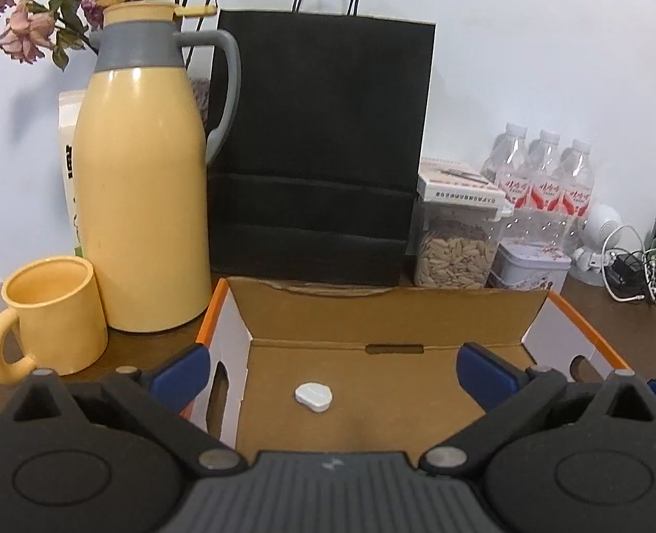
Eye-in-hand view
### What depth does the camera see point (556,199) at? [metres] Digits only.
0.508

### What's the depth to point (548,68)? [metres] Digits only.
0.469

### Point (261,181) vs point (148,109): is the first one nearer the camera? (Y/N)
N

